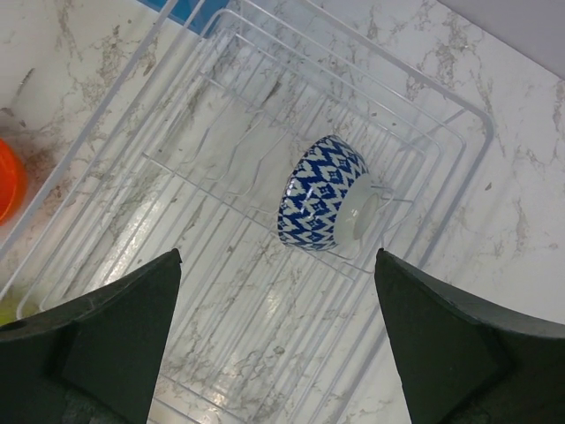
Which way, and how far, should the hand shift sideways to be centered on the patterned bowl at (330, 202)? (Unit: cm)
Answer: right by 4.4
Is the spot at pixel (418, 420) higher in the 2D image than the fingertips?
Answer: no
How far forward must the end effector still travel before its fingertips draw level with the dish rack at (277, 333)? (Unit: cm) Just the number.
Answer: 7.0
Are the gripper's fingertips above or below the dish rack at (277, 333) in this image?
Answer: above
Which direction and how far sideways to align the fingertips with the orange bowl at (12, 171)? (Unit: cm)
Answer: left by 27.3
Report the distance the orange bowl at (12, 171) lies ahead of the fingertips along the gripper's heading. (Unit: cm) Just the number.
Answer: 18.2
